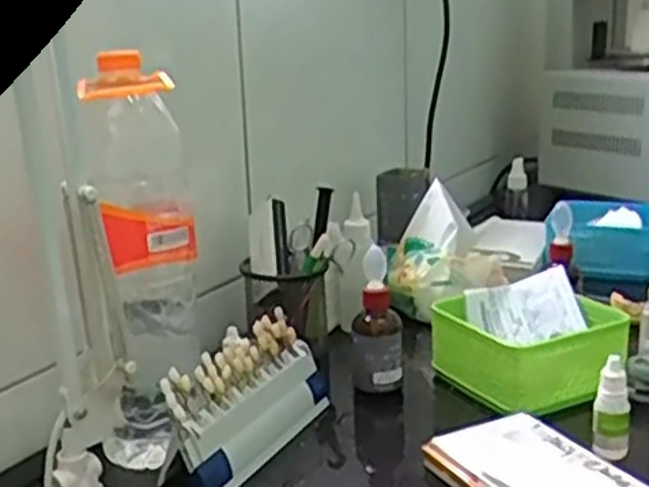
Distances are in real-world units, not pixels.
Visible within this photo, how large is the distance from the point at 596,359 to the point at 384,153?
0.62 metres

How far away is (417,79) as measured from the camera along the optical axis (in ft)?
4.29

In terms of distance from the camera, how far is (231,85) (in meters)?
0.96

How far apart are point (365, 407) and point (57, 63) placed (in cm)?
38.1

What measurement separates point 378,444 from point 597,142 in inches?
36.62

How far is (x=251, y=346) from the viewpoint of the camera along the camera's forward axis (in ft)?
2.18

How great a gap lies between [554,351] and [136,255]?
0.34m

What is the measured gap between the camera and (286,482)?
0.62 meters

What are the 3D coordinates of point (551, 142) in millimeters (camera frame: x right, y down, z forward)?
(441, -197, 1673)

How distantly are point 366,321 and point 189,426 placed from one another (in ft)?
0.70

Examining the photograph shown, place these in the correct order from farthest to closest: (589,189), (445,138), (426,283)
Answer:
(445,138) > (589,189) > (426,283)

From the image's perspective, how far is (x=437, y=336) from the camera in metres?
0.79

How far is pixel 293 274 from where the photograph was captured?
0.86 meters

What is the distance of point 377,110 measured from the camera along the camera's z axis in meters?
1.18

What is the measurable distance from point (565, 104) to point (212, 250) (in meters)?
0.89

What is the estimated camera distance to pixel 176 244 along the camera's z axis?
2.179 ft

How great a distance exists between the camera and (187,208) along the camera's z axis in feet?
2.21

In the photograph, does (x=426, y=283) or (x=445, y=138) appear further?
(x=445, y=138)

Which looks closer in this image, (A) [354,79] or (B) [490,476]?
(B) [490,476]

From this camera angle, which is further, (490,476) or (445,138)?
(445,138)

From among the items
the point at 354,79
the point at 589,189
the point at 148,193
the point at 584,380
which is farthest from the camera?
the point at 589,189

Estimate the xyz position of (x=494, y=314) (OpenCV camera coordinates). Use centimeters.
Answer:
(16.0, 6.7, 81.1)

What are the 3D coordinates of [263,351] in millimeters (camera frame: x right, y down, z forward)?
(-48, 85, 685)
